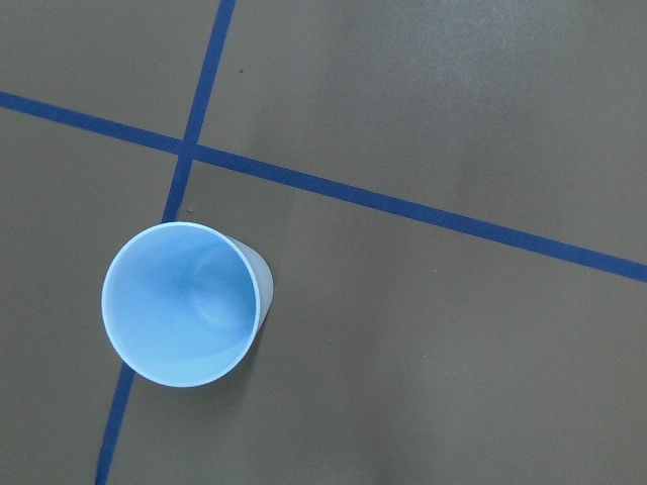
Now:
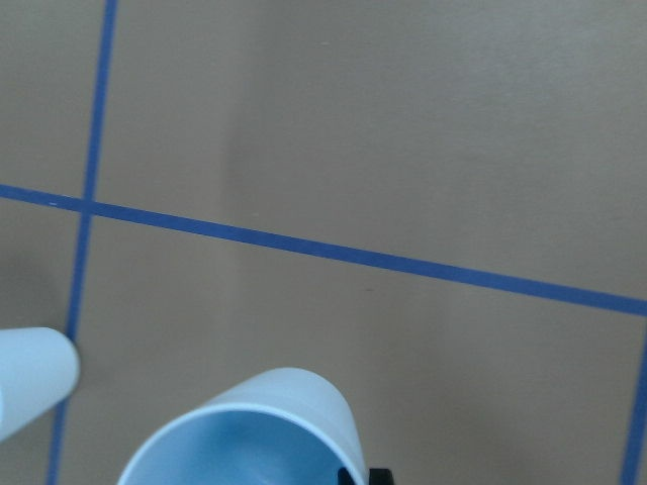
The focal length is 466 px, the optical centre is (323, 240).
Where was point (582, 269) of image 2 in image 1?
[127, 103]
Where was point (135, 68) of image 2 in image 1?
out of view
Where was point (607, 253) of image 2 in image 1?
[148, 89]
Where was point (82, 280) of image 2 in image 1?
out of view
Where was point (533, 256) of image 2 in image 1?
[85, 88]
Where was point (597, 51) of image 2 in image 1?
out of view
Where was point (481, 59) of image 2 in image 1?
out of view
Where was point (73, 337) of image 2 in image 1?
out of view
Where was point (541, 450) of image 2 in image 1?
[79, 276]
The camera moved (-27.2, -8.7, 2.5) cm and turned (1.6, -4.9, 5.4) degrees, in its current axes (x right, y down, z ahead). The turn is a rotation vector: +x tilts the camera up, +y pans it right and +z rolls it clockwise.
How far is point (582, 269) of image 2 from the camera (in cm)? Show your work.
In image 1: (127, 103)
Lens distortion: small
Without the rotation = (127, 103) rotated by (-1.6, 4.9, -5.4) degrees = (163, 138)
Parallax in x = 163 − 582 = -419 px
Pixels from centre = 163 − 323 = -160 px
Depth = (focal length × move right − pixels from centre × move ahead) / parallax = (466 × (-27.2) − (-160) × 2.5) / (-419) = (-12675.2 − (-400)) / (-419) = -12275.2 / (-419) = 29.3 cm
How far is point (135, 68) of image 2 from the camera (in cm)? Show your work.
In image 1: out of view, so can't triangulate
Depth by eye ≈ 34.1 cm
